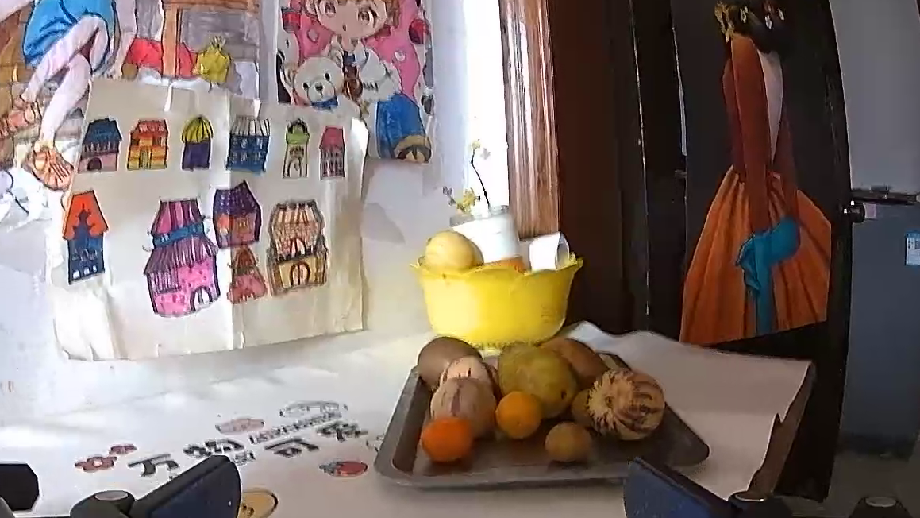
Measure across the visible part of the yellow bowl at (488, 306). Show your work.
Real size ≈ 16.6 cm
Edges: (426, 307), (568, 300)
Apparent size = √((568 − 426)² + (307 − 300)²) = 142 px
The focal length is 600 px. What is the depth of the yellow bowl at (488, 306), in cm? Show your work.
Depth = focal length × real size / apparent size = 600 × 16.6 / 142 = 70.1 cm
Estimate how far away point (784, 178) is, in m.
1.099
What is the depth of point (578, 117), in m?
0.809
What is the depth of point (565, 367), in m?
0.441
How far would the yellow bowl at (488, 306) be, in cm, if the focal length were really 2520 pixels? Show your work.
Depth = focal length × real size / apparent size = 2520 × 16.6 / 142 = 294.6 cm
